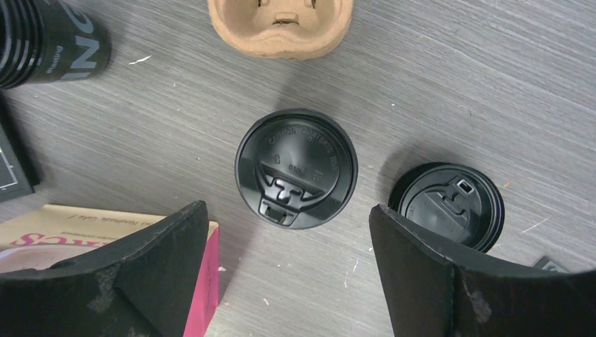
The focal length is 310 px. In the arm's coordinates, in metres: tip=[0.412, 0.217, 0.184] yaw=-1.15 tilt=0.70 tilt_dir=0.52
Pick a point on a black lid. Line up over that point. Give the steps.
Black lid: at (296, 161)
Where the gripper would land: (297, 181)
Gap right in the image ≈ 0.000 m
Gap up in the image ≈ 0.014 m
Image right, in the arm's axes = (cos(yaw), sin(yaw)) = (cos(-1.15), sin(-1.15)) = (0.408, -0.913)
Image up, in the arm's axes = (-sin(yaw), cos(yaw)) = (0.913, 0.408)
Move = gap right × image right + gap up × image up = 0.000 × (0.408, -0.913) + 0.014 × (0.913, 0.408) = (0.013, 0.006) m
New position = tip + move = (0.412, 0.217) + (0.013, 0.006) = (0.425, 0.223) m
Length of the move = √(0.013² + 0.006²) = 0.014 m
Lined up to begin with (within 0.02 m)? 0.014 < 0.02, so yes
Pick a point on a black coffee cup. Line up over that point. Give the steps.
Black coffee cup: at (56, 48)
Where the gripper would land: (297, 181)
Gap right in the image ≈ -0.186 m
Gap up in the image ≈ 0.098 m
Image right, in the arm's axes = (cos(yaw), sin(yaw)) = (cos(-1.15), sin(-1.15)) = (0.408, -0.913)
Image up, in the arm's axes = (-sin(yaw), cos(yaw)) = (0.913, 0.408)
Move = gap right × image right + gap up × image up = -0.186 × (0.408, -0.913) + 0.098 × (0.913, 0.408) = (0.014, 0.210) m
New position = tip + move = (0.412, 0.217) + (0.014, 0.210) = (0.426, 0.427) m
Length of the move = √(0.014² + 0.210²) = 0.210 m
Lined up to begin with (within 0.02 m)? 0.210 ≥ 0.02, so no
